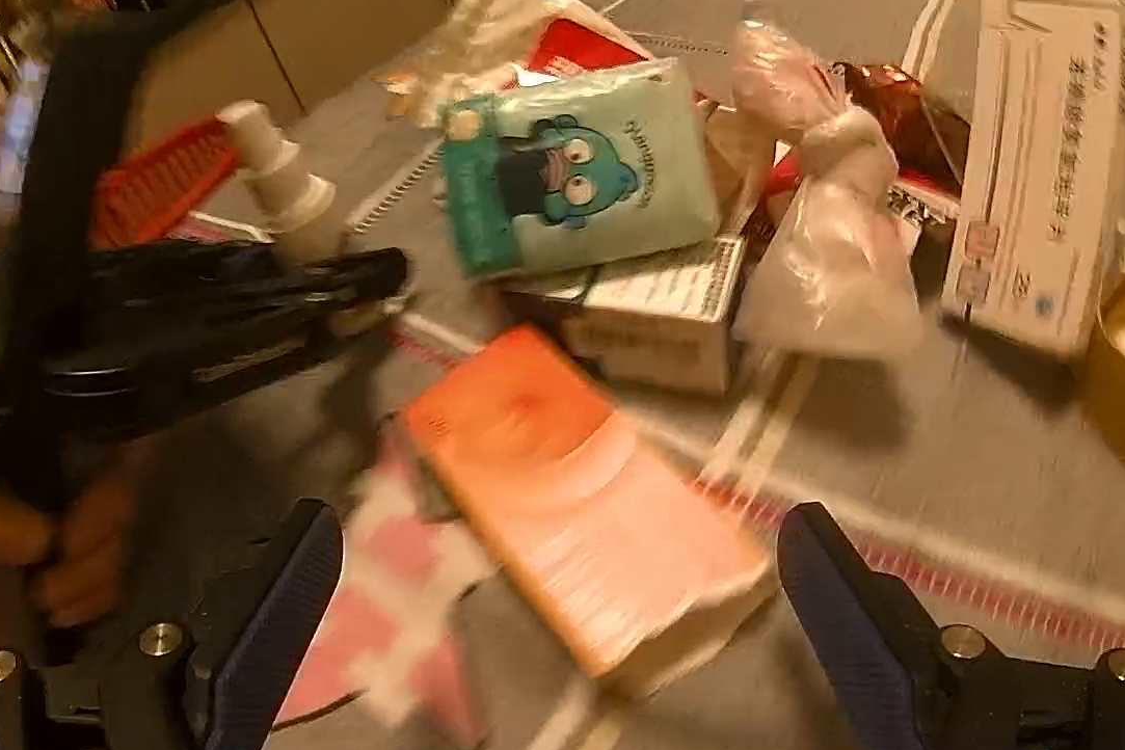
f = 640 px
Planning a pinch grasp on the teal packet at (577, 177): how wide is it (millimeters)? Roughly is fine. Answer: 75 mm
How far away does the teal packet at (577, 177) sit from the point where this was shot (millimeters)? Roughly is fine. Answer: 172 mm
